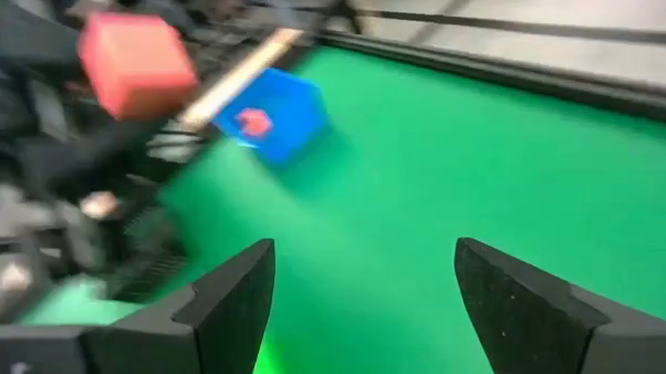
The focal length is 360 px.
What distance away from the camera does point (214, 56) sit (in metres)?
2.774

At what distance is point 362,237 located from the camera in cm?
33.5

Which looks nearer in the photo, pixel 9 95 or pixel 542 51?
pixel 9 95

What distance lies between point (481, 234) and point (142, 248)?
342 mm

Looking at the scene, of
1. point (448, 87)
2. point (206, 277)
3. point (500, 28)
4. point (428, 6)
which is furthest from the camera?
point (428, 6)

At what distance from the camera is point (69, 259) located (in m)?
0.203

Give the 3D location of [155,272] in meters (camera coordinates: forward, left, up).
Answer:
(0.404, 0.204, -0.098)

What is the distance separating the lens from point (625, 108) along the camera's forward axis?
11.02 inches

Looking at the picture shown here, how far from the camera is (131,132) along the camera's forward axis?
0.180m

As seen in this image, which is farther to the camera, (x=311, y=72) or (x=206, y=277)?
(x=311, y=72)

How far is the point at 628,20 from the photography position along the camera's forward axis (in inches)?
56.46

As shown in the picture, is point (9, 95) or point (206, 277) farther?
point (9, 95)

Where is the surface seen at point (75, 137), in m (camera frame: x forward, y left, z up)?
(0.197, 0.144, 0.028)

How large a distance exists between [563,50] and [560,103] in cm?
149.0

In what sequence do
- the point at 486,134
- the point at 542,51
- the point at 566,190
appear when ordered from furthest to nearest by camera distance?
1. the point at 542,51
2. the point at 486,134
3. the point at 566,190

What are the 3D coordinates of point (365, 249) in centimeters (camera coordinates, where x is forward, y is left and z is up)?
(32.4, -2.9, -5.7)

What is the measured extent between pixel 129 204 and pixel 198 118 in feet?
1.442

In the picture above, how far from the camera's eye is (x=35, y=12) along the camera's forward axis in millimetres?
197

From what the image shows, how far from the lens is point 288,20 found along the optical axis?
88.62 inches

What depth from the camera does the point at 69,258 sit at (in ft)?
0.666

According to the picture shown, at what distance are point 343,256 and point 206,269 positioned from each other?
7.07 inches

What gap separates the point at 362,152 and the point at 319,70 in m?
0.235

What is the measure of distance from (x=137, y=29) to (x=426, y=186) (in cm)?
25.8
